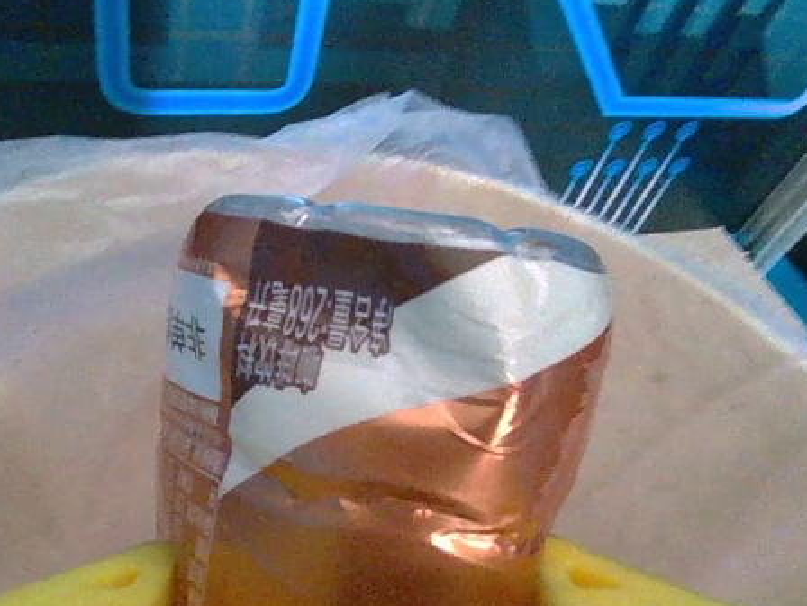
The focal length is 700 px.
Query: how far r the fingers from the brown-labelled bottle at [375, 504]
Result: Around 0.026 m to the brown-labelled bottle at [375, 504].
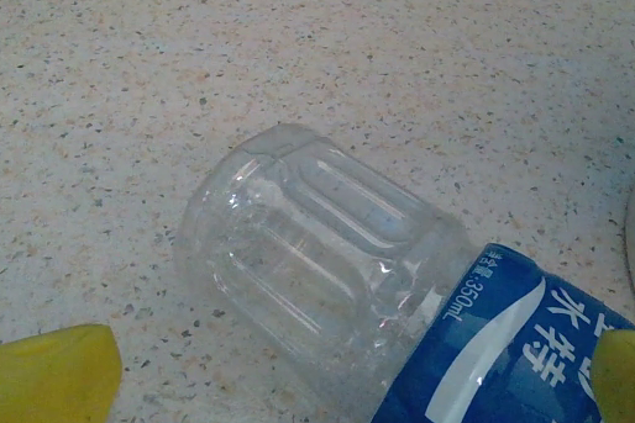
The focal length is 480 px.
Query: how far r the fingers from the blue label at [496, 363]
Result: Around 0.032 m to the blue label at [496, 363].
